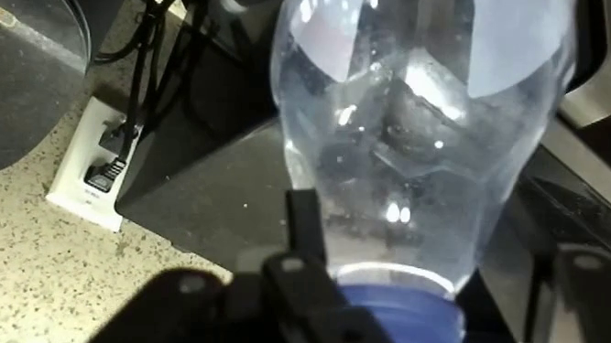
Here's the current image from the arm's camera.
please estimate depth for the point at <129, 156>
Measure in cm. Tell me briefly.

58.8 centimeters.

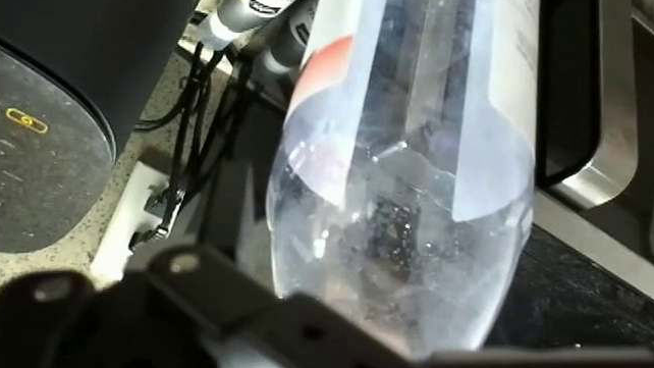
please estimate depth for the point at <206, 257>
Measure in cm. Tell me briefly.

11.8 centimeters.

